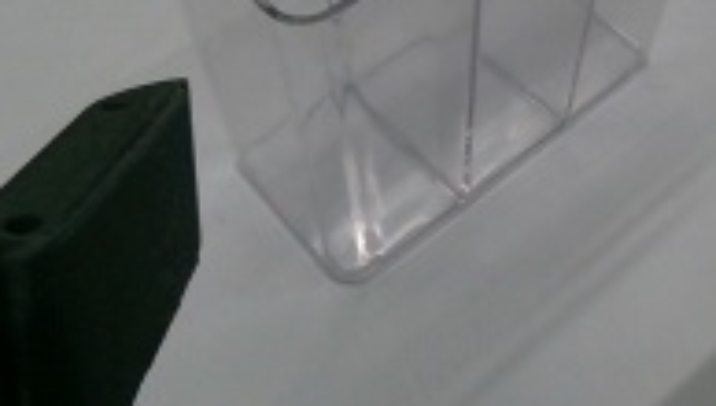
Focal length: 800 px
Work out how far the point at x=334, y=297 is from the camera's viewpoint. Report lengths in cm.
Depth: 22.2 centimetres.

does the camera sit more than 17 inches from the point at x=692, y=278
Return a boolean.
False

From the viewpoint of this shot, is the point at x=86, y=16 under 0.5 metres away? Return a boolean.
True

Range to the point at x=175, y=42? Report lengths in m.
I'd say 0.276 metres.

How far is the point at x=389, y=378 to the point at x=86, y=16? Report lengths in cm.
I'd say 17.0 centimetres.

